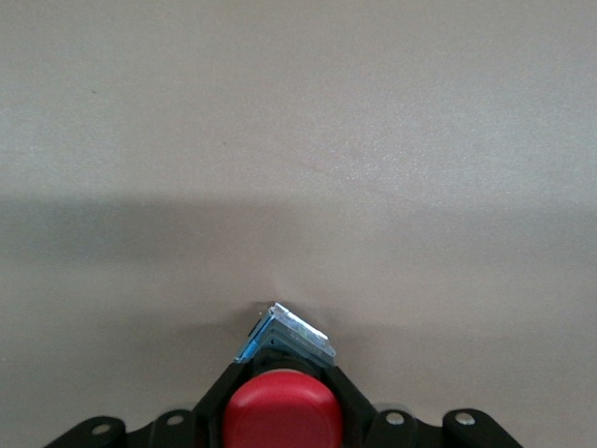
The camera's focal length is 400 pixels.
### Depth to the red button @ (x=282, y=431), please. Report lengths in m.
0.123 m.

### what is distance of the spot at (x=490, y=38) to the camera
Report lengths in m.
0.191 m.

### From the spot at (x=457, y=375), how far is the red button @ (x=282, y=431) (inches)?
4.8 in.

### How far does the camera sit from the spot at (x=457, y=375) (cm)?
20.6 cm.

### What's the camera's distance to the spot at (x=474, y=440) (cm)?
9.8 cm.

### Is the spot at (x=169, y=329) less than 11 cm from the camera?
No.

